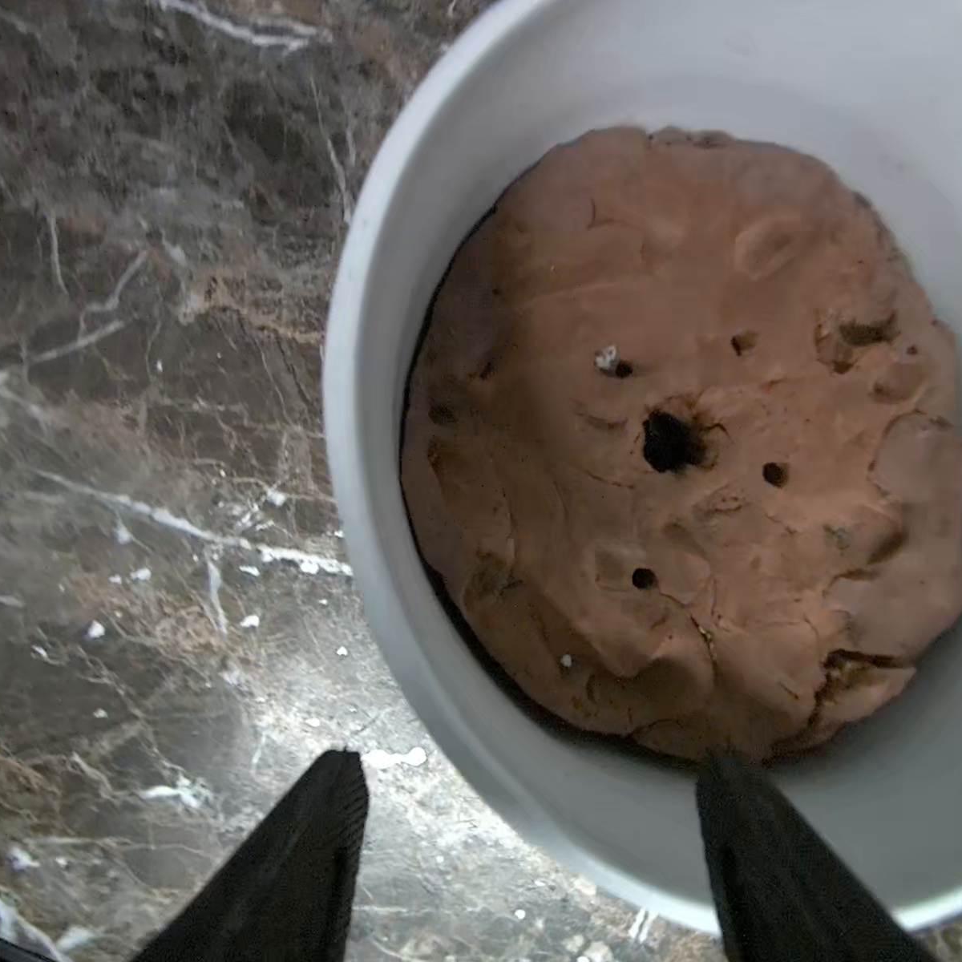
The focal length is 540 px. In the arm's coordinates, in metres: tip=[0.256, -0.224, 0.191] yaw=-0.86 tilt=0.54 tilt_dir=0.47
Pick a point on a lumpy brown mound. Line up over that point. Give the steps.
Lumpy brown mound: at (685, 472)
Spot straight below the gripper: (481, 594)
Offset right in the image: about 0.052 m
Offset up in the image: about 0.051 m
Image right, in the arm's axes = (cos(yaw), sin(yaw)) = (cos(-0.86), sin(-0.86)) = (0.652, -0.758)
Image up, in the arm's axes = (-sin(yaw), cos(yaw)) = (0.758, 0.652)
Move = offset right * image right + offset up * image up = 0.052 * (0.652, -0.758) + 0.051 * (0.758, 0.652) = (0.073, -0.006) m
Target = tip + move = (0.256, -0.224) + (0.073, -0.006) = (0.329, -0.230) m
Length of the move = sqrt(0.073^2 + (-0.006)^2) = 0.073 m
Lined up already (within 0.02 m)? 0.073 >= 0.02, so no
